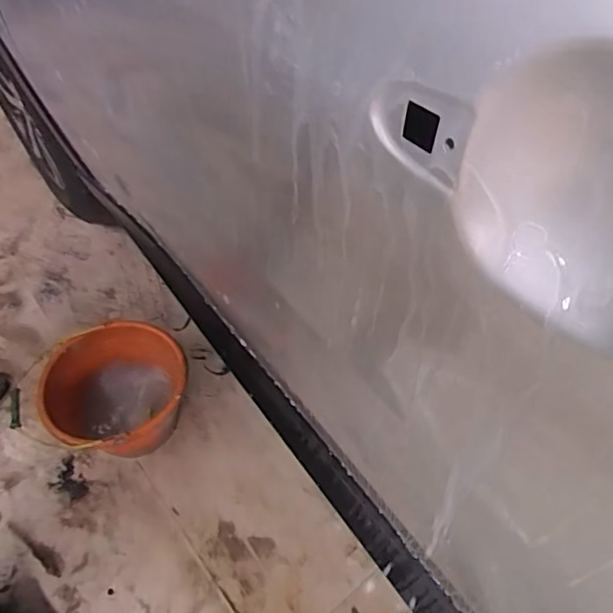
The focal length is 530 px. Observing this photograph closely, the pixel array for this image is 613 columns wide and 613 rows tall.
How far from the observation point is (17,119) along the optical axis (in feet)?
5.299

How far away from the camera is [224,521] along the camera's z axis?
116.4cm

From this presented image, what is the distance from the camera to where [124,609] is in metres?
1.064

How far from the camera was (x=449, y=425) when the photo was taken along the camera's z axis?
0.356 m

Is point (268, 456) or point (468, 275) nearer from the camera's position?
point (468, 275)

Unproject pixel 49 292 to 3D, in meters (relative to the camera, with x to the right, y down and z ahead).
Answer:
(-0.721, -0.037, 1.529)

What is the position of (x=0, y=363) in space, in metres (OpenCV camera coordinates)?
(-0.770, 0.145, 1.376)

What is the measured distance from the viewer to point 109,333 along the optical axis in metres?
1.195

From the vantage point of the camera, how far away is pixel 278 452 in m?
1.248

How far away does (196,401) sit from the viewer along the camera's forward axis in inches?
52.40

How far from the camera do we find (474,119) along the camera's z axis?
0.215 meters

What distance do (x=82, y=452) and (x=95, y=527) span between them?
0.184 meters

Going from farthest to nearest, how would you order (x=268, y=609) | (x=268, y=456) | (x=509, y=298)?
1. (x=268, y=456)
2. (x=268, y=609)
3. (x=509, y=298)

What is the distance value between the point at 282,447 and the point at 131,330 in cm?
44.0

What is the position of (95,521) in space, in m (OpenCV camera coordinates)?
(-0.449, 0.461, 1.149)

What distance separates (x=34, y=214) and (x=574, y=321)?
6.023 feet

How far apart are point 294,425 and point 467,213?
668 millimetres

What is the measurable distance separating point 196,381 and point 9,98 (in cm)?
96.9

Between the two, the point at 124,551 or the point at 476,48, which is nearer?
the point at 476,48

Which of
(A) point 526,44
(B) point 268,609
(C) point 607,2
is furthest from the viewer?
(B) point 268,609

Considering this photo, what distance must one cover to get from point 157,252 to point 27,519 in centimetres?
65.0

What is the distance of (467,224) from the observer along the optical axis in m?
0.239

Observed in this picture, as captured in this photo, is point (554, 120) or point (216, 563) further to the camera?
point (216, 563)
